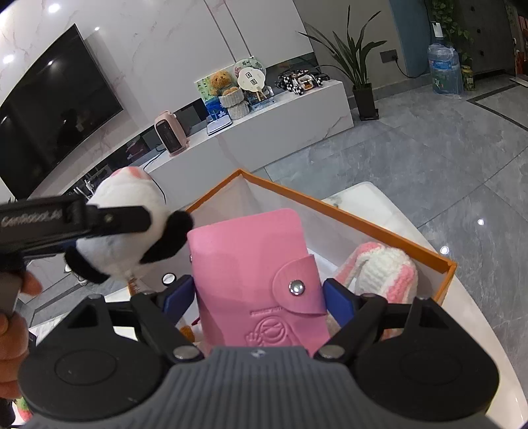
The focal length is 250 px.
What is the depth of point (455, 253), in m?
0.602
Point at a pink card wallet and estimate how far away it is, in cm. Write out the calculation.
Pixel: (259, 291)
Opposite edges: (197, 302), (319, 277)
Size in the image = sqrt((319 - 197)^2 + (302 - 277)^2) = 125 px
True size ≈ 6.7 cm
Depth = focal length * true size / size in the image = 250 * 6.7 / 125 = 13.4 cm
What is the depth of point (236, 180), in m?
0.350
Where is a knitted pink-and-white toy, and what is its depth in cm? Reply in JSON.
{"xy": [382, 270], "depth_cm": 15.6}
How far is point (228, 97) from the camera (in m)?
1.237
